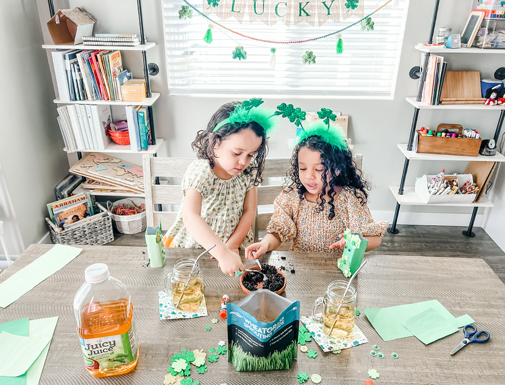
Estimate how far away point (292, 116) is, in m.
1.233
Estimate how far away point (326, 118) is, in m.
1.253
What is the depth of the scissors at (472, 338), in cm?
98.9
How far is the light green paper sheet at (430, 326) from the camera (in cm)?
102.2
